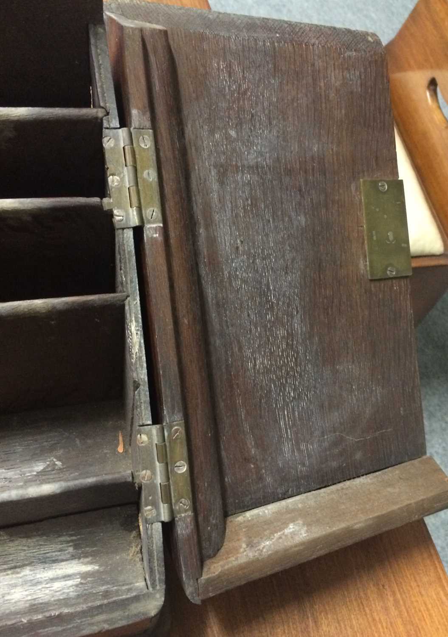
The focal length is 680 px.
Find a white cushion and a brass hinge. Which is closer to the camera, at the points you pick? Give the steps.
White cushion: at (417, 209), depth ≈ 55.3 cm
Brass hinge: at (132, 178), depth ≈ 32.8 cm
Compare the depths: 32.8 < 55.3
Answer: brass hinge
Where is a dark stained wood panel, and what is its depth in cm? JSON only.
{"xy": [291, 259], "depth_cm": 37.3}
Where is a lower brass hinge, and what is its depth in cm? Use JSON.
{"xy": [163, 471], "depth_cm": 32.5}
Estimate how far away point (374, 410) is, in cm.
39.2
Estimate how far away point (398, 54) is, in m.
0.609
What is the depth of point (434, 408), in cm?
67.1
